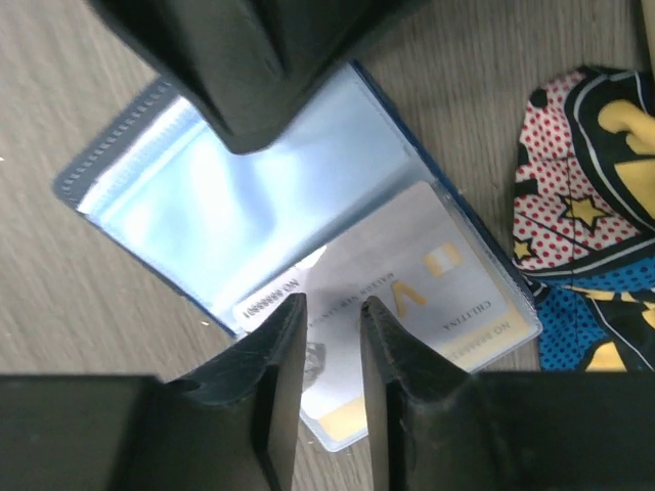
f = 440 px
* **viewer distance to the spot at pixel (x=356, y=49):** 10.0 cm
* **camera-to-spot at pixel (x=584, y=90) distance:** 12.9 cm
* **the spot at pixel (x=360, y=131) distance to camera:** 14.1 cm
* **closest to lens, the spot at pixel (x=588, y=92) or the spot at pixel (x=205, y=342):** the spot at pixel (x=588, y=92)
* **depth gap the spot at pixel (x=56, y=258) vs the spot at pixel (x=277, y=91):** 5.7 cm
